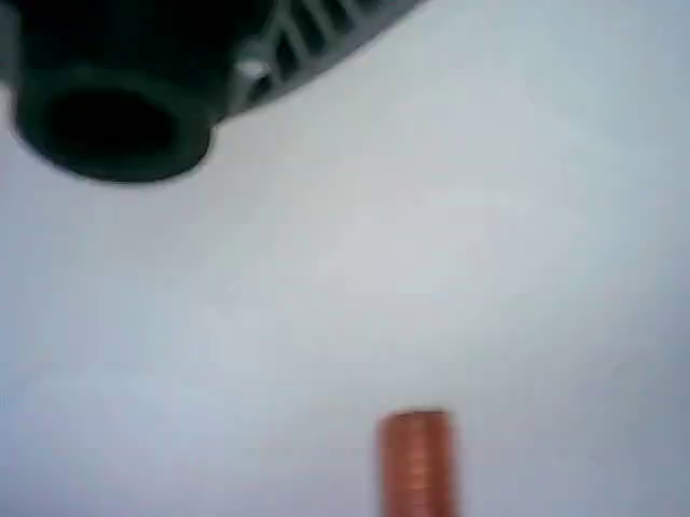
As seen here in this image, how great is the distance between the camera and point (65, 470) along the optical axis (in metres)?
0.215

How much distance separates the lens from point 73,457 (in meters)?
0.218

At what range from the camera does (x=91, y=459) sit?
0.215 m

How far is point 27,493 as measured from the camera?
0.696 feet

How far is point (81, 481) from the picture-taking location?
0.211m

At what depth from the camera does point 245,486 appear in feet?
0.643

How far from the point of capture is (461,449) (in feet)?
0.612

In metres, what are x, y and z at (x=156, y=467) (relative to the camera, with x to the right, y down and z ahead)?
(-0.076, 0.091, 0.207)

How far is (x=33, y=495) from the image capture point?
8.30 inches

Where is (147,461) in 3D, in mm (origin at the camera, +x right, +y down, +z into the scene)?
(-81, 90, 209)

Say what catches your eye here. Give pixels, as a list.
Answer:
- copper cylinder [416,463]
